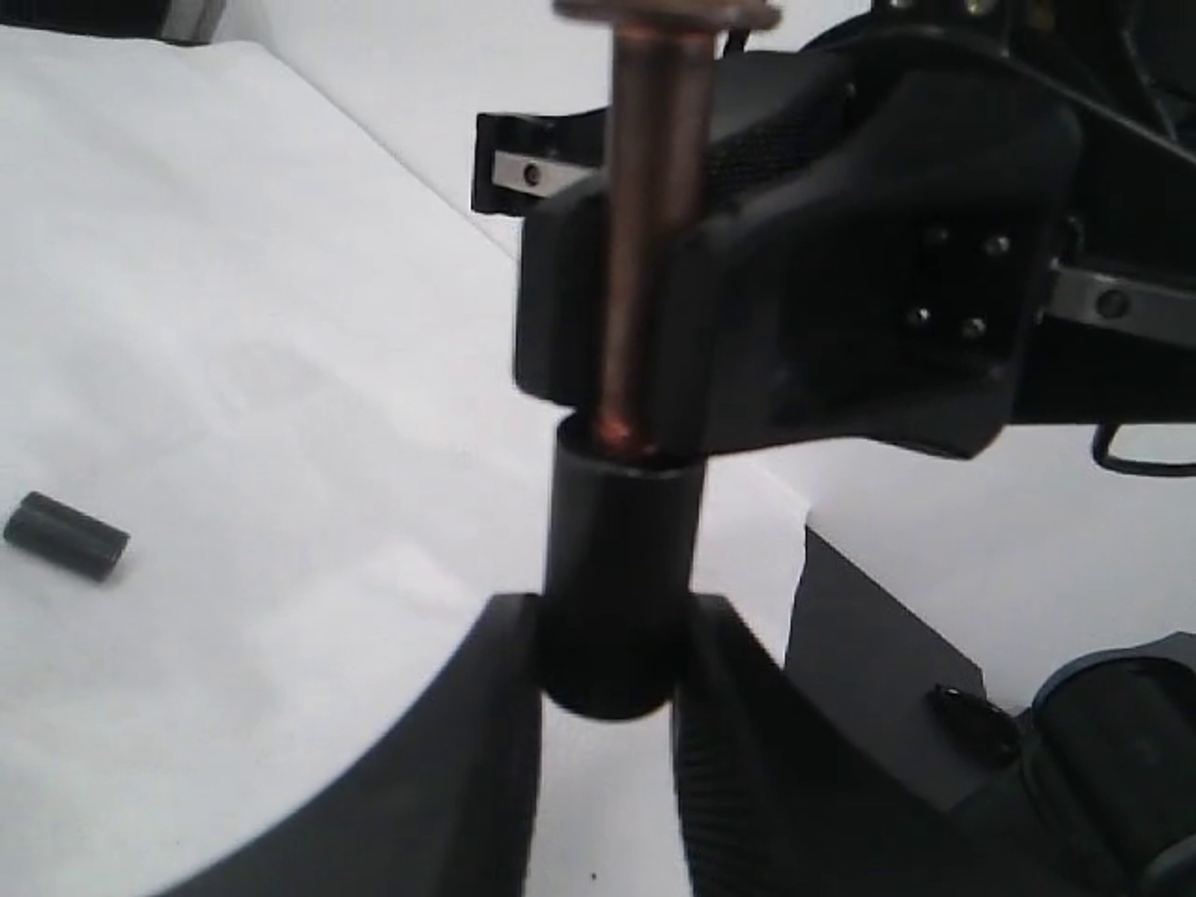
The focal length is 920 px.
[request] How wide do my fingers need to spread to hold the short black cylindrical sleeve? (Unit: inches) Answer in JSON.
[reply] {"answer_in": 0.6}
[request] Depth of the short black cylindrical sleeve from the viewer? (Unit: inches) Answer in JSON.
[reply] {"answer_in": 4.0}
